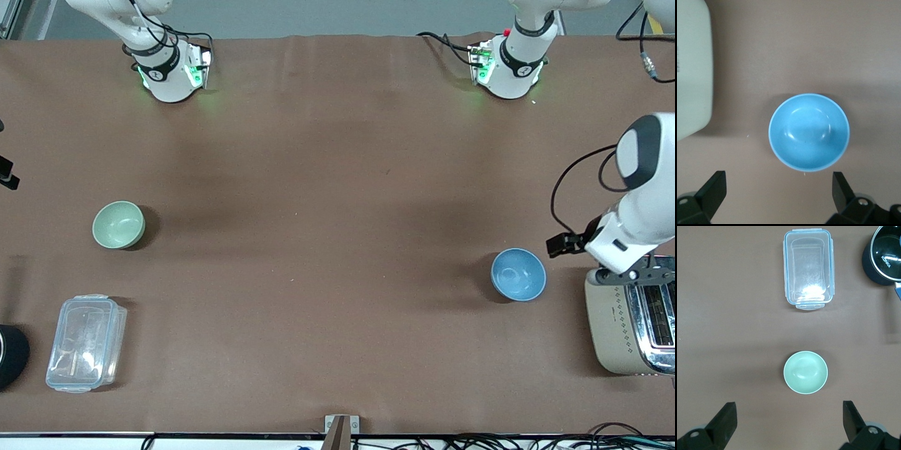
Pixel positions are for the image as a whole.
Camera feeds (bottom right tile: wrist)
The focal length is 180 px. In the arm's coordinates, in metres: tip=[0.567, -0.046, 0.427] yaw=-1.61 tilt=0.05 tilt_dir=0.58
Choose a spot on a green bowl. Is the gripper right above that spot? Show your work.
Green bowl: pixel (806, 372)
Where the gripper would land: (800, 346)
Error right in the image ≈ 0.015 m
Error up in the image ≈ -0.081 m
Image right, in the arm's axes = (cos(yaw), sin(yaw)) = (cos(-1.61), sin(-1.61)) = (-0.039, -0.999)
Image up, in the arm's axes = (-sin(yaw), cos(yaw)) = (0.999, -0.039)
Move = error right × image right + error up × image up = 0.015 × (-0.039, -0.999) + (-0.081) × (0.999, -0.039) = (-0.082, -0.012) m
New position = tip + move = (0.567, -0.046) + (-0.082, -0.012) = (0.485, -0.058) m
Distance to move = √((-0.082)² + (-0.012)²) = 0.083 m
Lined up (within 0.02 m)? 0.083 ≥ 0.02, so no
